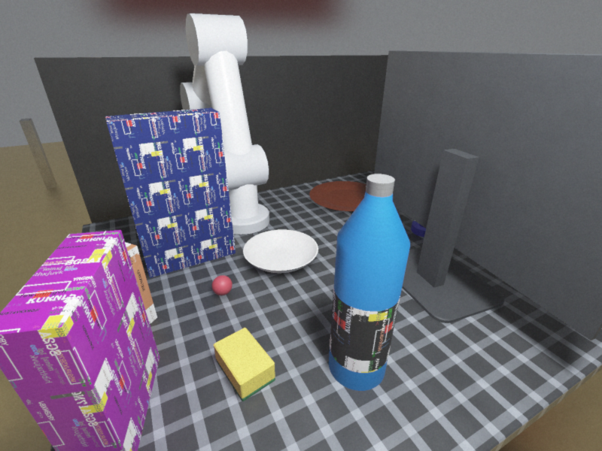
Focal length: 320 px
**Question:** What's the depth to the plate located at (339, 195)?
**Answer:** 1.09 m.

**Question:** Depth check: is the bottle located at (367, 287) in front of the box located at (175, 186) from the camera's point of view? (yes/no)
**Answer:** Yes.

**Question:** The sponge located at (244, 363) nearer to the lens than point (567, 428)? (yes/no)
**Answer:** Yes.

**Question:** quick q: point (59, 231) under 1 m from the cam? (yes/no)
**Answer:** No.

